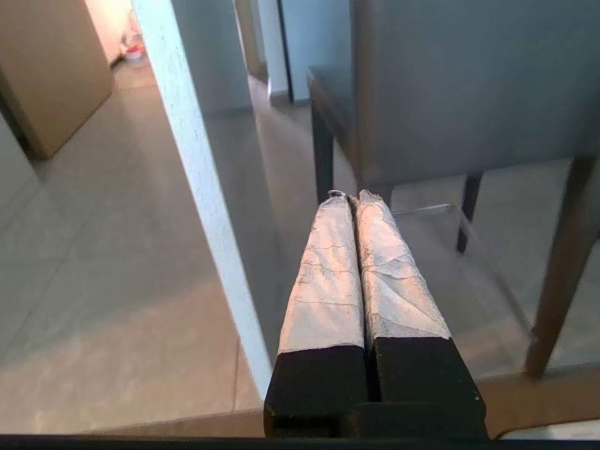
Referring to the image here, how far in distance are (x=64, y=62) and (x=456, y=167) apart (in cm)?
243.0

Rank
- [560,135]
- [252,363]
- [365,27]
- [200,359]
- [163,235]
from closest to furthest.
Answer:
[365,27]
[560,135]
[252,363]
[200,359]
[163,235]

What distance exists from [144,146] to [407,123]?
6.014 feet

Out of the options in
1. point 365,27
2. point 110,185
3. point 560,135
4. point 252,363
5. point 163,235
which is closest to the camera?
point 365,27

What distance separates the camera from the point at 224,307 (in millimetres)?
1125

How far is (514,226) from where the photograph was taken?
1.272 m

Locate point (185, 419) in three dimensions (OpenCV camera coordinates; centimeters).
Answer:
(-24.3, 41.6, 87.2)

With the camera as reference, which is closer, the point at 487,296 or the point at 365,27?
the point at 365,27

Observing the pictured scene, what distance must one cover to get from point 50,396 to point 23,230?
83.0cm

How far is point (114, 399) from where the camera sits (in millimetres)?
931

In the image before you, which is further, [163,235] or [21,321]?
[163,235]

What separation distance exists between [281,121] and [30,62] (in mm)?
1220

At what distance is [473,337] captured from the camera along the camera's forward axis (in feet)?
3.141

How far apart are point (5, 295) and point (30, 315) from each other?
0.158 m

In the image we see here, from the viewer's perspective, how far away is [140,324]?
43.50 inches

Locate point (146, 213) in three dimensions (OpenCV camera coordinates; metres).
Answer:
(-0.573, -0.042, 1.554)

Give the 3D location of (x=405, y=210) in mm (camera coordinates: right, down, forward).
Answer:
(364, -47, 1391)

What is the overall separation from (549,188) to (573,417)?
0.881 metres

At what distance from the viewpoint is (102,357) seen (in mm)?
1029

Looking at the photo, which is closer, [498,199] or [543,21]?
[543,21]

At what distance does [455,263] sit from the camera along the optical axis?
116.6 cm

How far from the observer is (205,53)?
54.5 cm

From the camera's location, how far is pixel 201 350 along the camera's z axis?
3.328 ft
